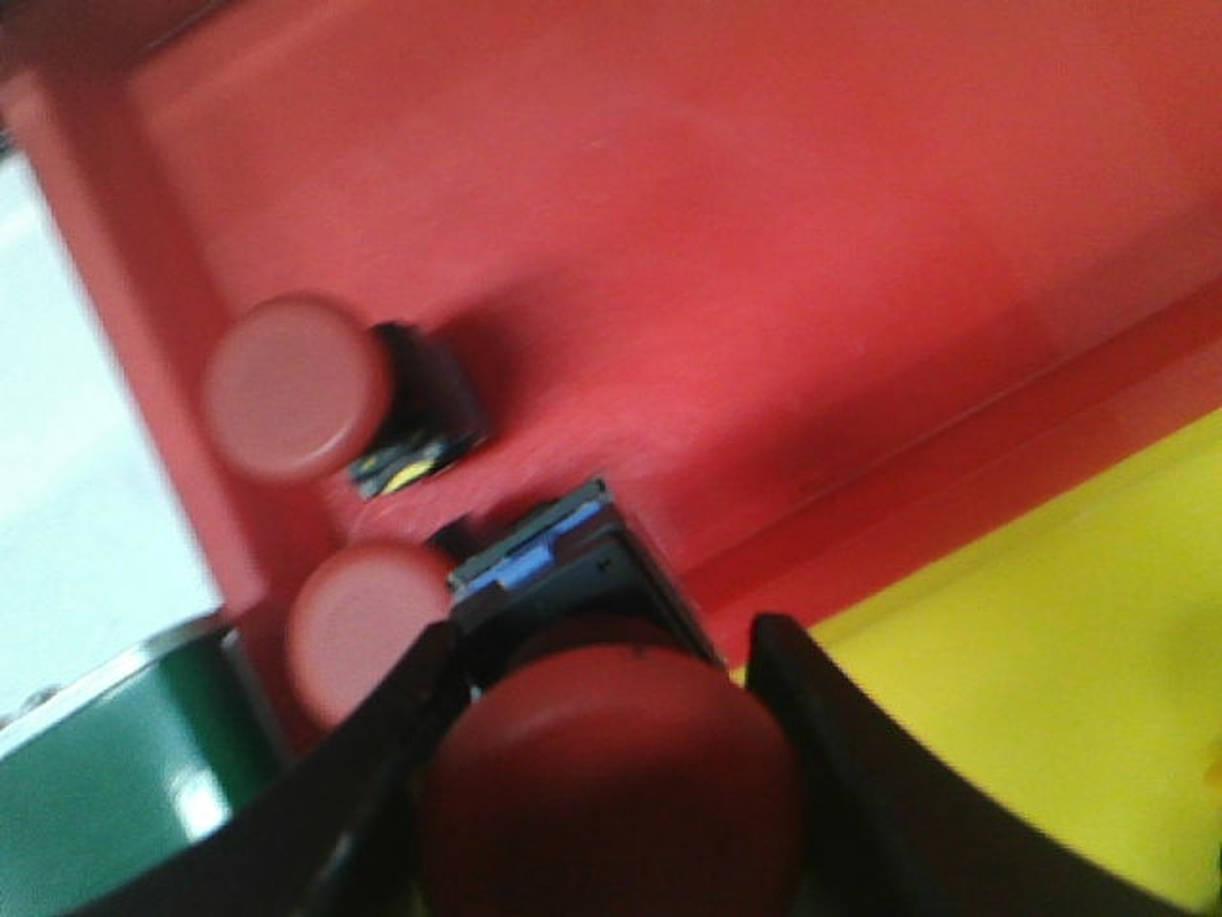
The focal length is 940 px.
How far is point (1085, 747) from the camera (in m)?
0.234
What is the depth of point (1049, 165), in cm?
24.3
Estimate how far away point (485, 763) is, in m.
0.080
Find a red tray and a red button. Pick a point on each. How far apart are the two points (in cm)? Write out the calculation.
Red tray: pixel (842, 277), depth ≈ 25.0 cm
Red button: pixel (298, 386), depth ≈ 19.5 cm
Gap across the image ≈ 13.0 cm
Depth gap = 25.0 - 19.5 = 5.5 cm
Straight-line distance = sqrt(gap across the image^2 + depth gap^2) = sqrt(13.0^2 + 5.5^2) = 14.1 cm
